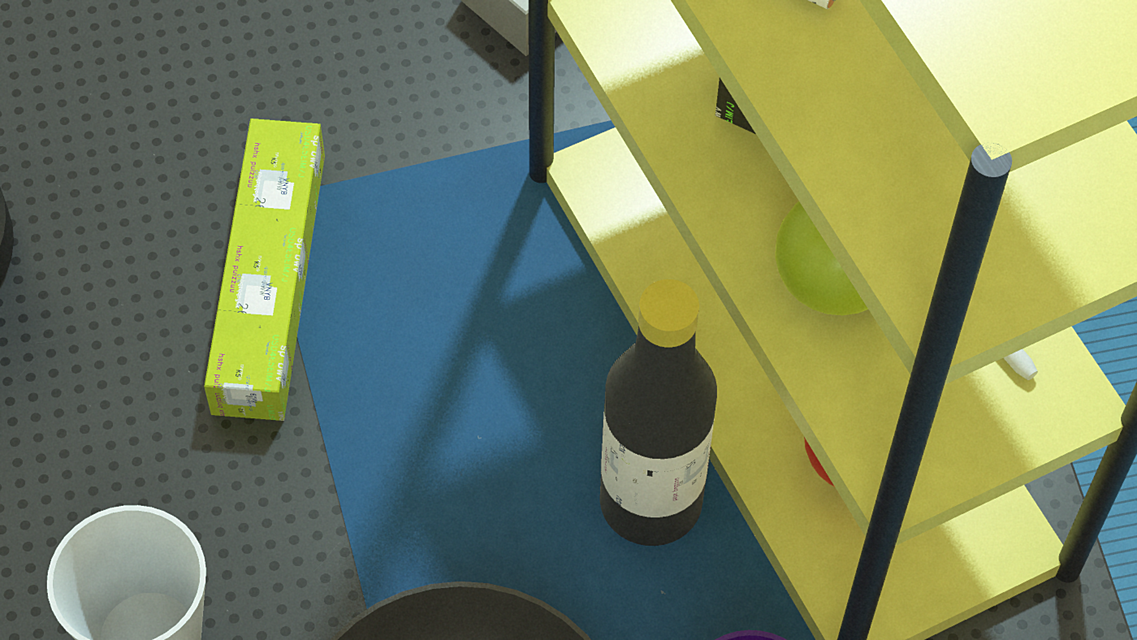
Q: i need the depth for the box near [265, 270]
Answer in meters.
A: 1.5m
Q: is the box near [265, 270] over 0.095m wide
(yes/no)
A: no
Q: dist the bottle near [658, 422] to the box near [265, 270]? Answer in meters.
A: 0.3m
